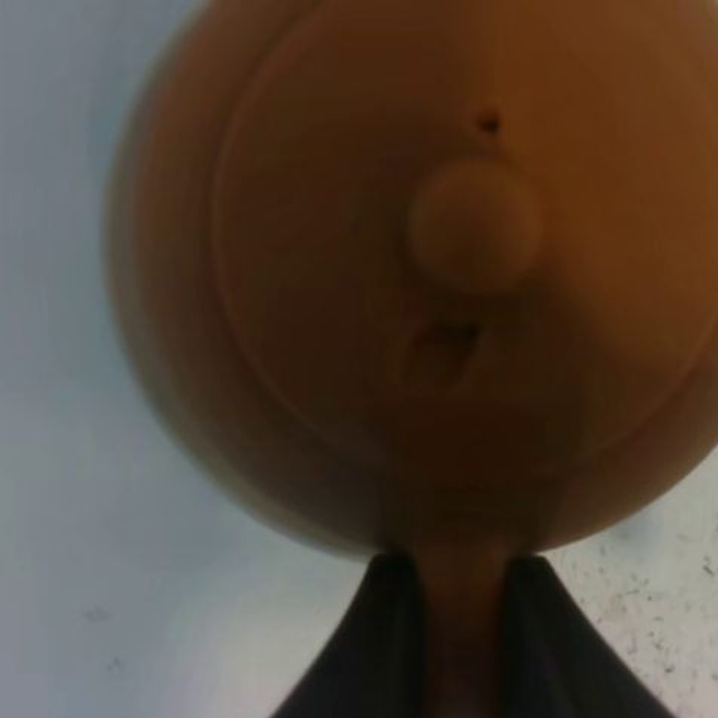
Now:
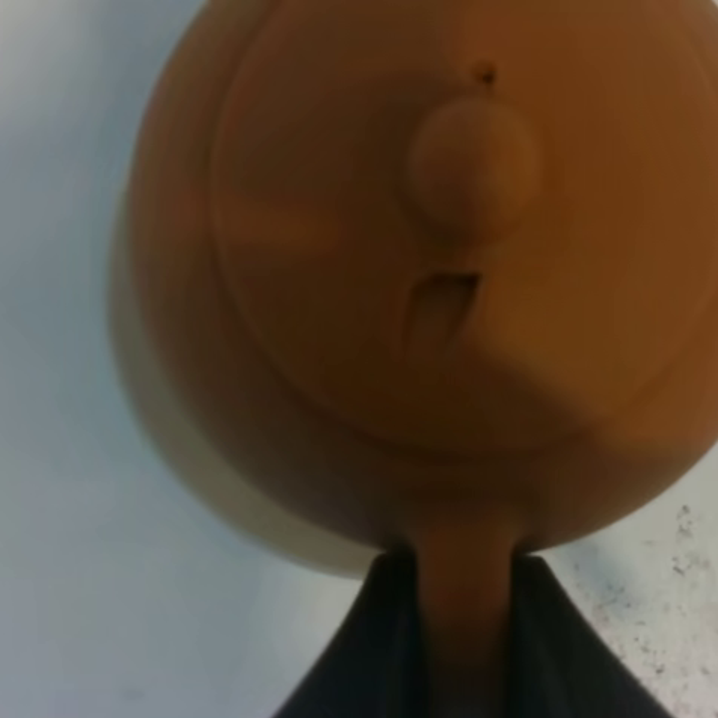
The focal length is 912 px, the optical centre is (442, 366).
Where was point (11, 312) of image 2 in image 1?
[12, 172]
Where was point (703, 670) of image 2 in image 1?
[714, 675]
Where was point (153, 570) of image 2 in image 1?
[140, 489]
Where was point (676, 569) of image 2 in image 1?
[706, 569]
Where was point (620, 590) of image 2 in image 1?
[644, 582]
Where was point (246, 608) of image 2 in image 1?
[239, 544]
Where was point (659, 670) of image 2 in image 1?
[669, 669]
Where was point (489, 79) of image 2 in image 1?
moved
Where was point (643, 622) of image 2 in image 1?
[661, 618]
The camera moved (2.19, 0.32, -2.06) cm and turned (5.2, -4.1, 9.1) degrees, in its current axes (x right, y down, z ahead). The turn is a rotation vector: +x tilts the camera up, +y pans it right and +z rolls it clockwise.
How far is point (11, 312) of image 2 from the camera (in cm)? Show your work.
In image 1: (12, 172)
Lens distortion: small
Without the rotation = (12, 172) rotated by (-5.2, 4.1, -9.1) degrees = (76, 323)
Parallax in x = 76 − 11 = 65 px
Pixels from centre = 76 − 442 = -366 px
Depth = (focal length × move right − pixels from centre × move ahead) ÷ parallax = (912 × 2.19 − (-366) × (-2.06)) ÷ 65 = (1997.28 − 753.96) ÷ 65 = 1243.32 ÷ 65 = 19.1 cm
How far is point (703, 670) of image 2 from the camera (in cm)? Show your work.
In image 1: (714, 675)
Lens distortion: small
Without the rotation = (714, 675) rotated by (-5.2, 4.1, -9.1) degrees = (853, 724)
Parallax in x = 853 − 703 = 150 px
Pixels from centre = 853 − 442 = 411 px
Depth = (focal length × move right − pixels from centre × move ahead) ÷ parallax = (912 × 2.19 − 411 × (-2.06)) ÷ 150 = (1997.28 − (-846.66)) ÷ 150 = 2843.94 ÷ 150 = 19.0 cm
